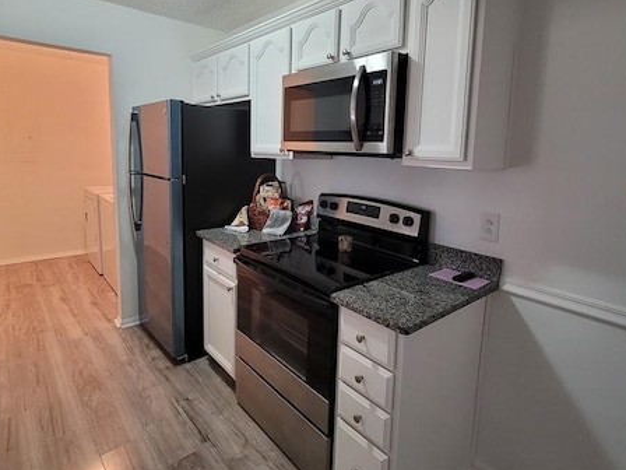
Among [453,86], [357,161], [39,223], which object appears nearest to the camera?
[453,86]

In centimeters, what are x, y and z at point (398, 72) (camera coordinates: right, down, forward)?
(33, -63, 138)

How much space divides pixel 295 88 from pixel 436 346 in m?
1.30

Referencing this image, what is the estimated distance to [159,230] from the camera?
2.47 metres

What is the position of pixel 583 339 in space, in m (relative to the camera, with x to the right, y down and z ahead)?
(0.98, 0.37, 1.39)

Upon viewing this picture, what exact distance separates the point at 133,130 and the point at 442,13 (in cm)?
218

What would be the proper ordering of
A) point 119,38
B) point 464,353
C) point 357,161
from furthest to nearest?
1. point 119,38
2. point 357,161
3. point 464,353

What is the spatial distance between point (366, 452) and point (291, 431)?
0.45 m

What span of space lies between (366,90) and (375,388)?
3.58 ft

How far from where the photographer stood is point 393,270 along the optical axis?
1668 mm

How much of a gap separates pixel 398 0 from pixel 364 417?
1551 mm

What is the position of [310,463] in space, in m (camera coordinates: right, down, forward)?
(0.00, 0.93, 1.68)

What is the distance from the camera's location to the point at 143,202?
267 centimetres

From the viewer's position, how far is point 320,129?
1.70m

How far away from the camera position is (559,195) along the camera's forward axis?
4.49 feet

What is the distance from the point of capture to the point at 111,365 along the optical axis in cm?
253

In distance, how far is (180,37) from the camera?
2.82 m

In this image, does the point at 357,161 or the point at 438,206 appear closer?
the point at 438,206

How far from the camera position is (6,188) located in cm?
426

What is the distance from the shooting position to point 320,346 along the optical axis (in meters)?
1.53

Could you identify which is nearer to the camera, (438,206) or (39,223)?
(438,206)

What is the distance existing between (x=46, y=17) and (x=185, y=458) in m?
2.63

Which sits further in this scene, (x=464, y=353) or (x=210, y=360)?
(x=210, y=360)
